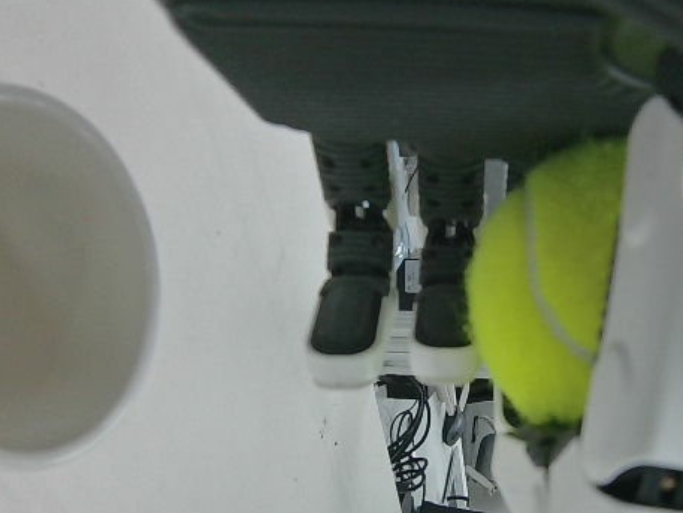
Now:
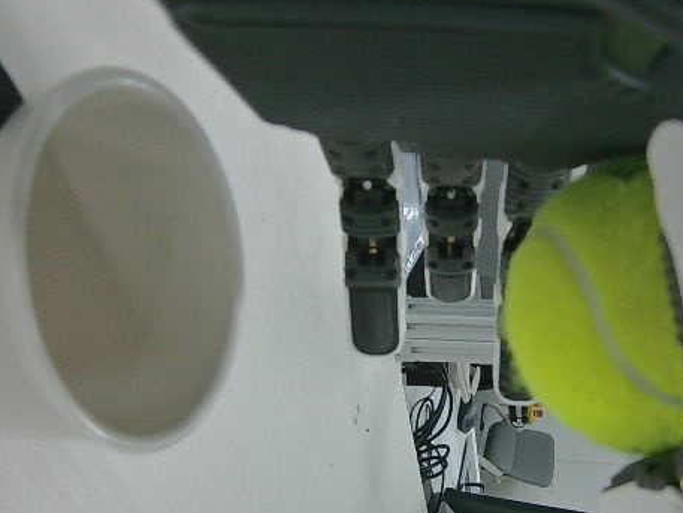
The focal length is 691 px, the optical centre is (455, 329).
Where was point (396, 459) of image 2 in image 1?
[370, 473]
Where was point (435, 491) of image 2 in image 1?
[416, 504]
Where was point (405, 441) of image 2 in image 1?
[380, 455]
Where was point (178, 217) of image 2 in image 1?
[94, 231]
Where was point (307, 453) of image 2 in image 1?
[267, 467]
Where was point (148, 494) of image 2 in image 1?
[87, 510]
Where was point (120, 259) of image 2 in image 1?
[38, 273]
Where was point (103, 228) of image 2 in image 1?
[21, 242]
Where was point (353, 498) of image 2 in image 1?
[320, 512]
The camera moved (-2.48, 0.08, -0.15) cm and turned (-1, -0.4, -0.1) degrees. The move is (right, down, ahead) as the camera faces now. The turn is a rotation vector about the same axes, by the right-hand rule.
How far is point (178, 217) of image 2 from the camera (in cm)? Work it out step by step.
In image 1: (94, 231)
Lens distortion: small
With the camera's turn undone = (94, 231) rotated by (1, 0.4, 0.1) degrees = (99, 218)
Parallax in x = 99 - 178 = -79 px
Pixels from centre = 99 - 455 = -356 px
Depth = (focal length × move right - pixels from centre × move ahead) / parallax = (691 × (-2.48) - (-356) × (-0.15)) / (-79) = (-1713.68 - 53.4) / (-79) = -1767.08 / (-79) = 22.4 cm
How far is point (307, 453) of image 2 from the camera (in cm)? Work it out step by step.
In image 1: (267, 467)
Lens distortion: small
With the camera's turn undone = (267, 467) rotated by (1, 0.4, 0.1) degrees = (273, 454)
Parallax in x = 273 - 307 = -34 px
Pixels from centre = 273 - 455 = -182 px
Depth = (focal length × move right - pixels from centre × move ahead) / parallax = (691 × (-2.48) - (-182) × (-0.15)) / (-34) = (-1713.68 - 27.3) / (-34) = -1740.98 / (-34) = 51.2 cm
